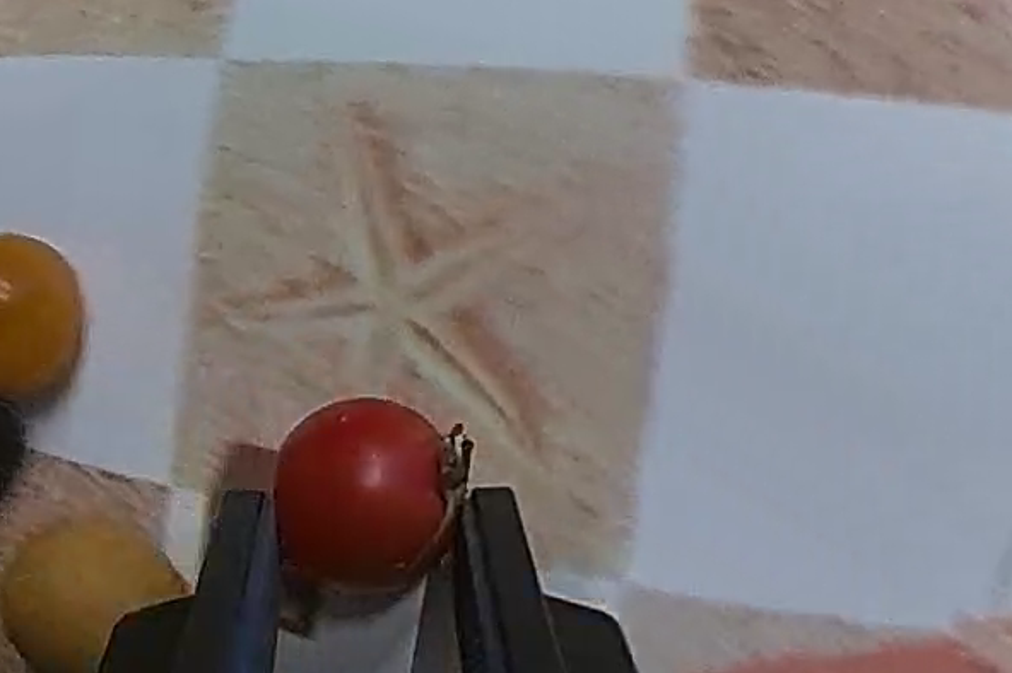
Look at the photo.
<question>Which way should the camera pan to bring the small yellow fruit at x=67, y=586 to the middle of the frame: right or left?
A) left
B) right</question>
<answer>A</answer>
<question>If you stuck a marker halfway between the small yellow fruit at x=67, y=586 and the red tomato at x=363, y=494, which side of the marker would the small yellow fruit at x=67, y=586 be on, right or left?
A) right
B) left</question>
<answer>B</answer>
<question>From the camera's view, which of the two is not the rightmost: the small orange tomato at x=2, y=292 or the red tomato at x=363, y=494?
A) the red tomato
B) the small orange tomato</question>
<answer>B</answer>
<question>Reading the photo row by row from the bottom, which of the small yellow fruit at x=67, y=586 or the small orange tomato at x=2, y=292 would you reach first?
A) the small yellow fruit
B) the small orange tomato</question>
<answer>A</answer>
